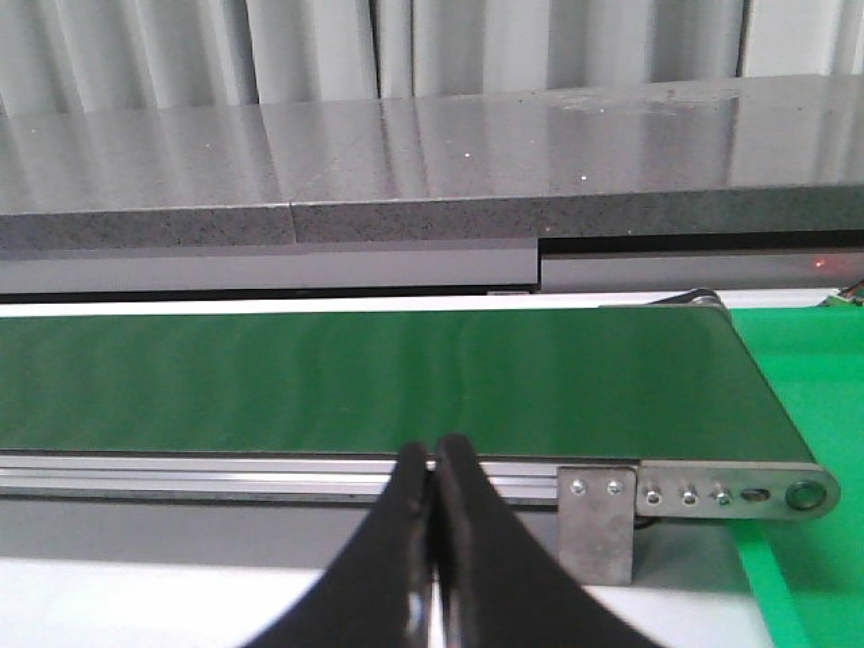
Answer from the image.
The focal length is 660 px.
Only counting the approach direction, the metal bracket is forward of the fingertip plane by 14.2 centimetres.
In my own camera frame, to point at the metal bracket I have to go down.
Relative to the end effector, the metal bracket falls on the right.
